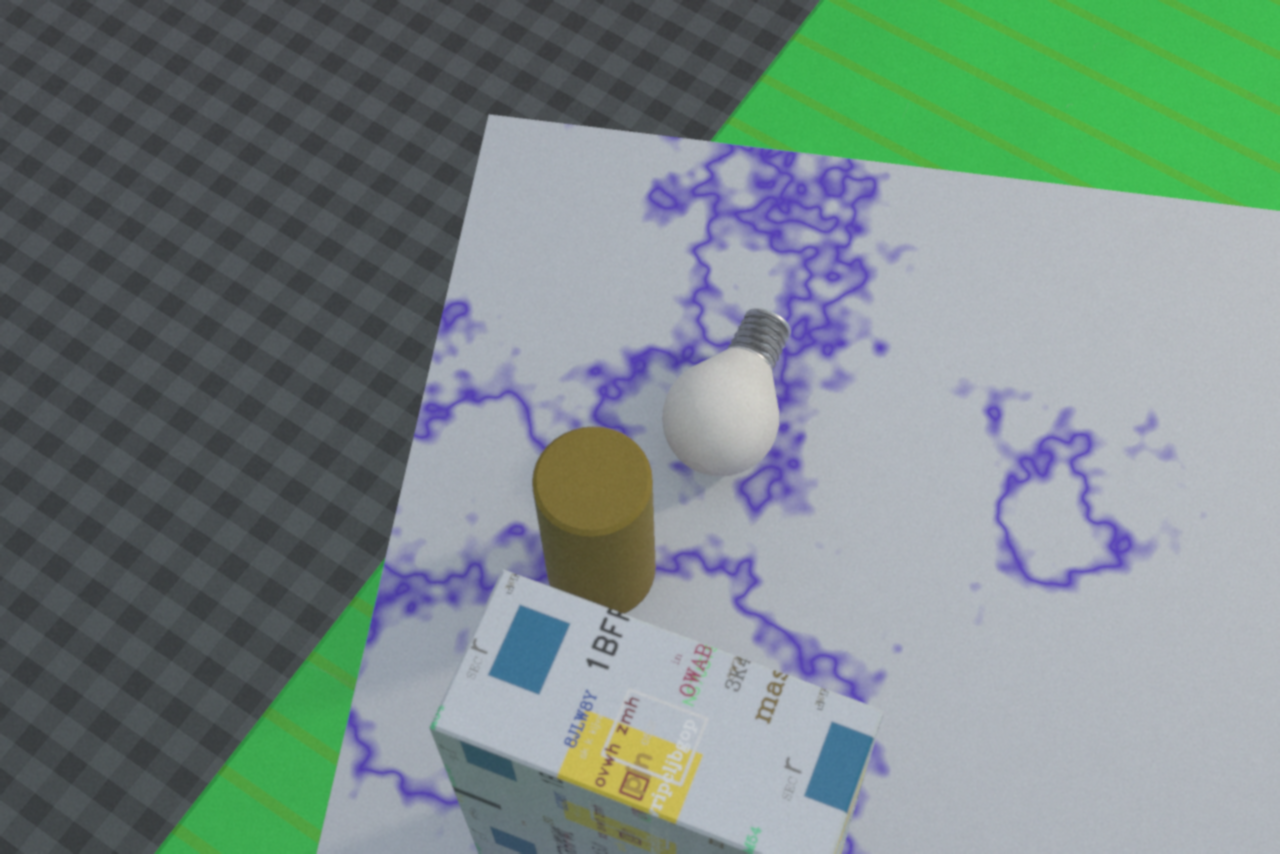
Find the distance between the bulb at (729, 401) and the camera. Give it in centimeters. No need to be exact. 62
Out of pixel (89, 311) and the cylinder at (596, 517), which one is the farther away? pixel (89, 311)
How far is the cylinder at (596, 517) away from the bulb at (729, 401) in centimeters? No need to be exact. 7
